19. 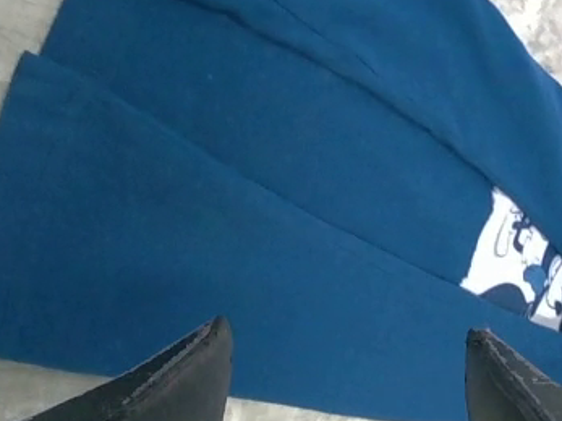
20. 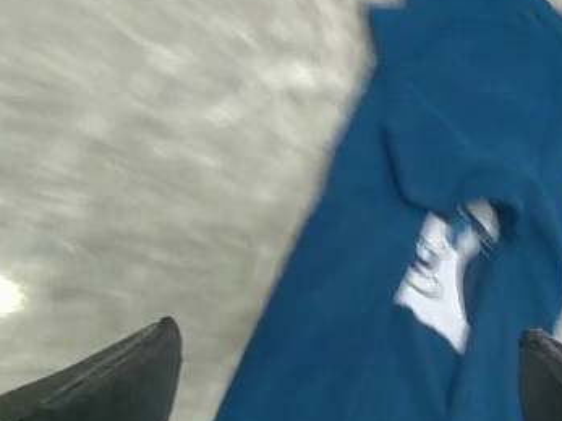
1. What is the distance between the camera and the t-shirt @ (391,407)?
41.0 cm.
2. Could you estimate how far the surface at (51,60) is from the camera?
37.7 cm.
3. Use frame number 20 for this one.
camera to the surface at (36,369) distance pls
33.4 cm.
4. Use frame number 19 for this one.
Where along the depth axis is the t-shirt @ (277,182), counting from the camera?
30.3 cm.
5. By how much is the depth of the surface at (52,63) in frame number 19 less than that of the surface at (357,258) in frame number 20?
18.8 cm.
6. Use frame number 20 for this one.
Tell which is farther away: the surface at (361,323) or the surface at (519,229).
The surface at (519,229).
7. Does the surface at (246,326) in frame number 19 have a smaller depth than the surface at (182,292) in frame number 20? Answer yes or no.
Yes.
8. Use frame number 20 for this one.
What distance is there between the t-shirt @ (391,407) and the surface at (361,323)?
6.0 cm.
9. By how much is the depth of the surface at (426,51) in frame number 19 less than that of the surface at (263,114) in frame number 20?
9.3 cm.
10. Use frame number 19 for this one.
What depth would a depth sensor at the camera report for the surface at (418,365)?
37.6 cm.
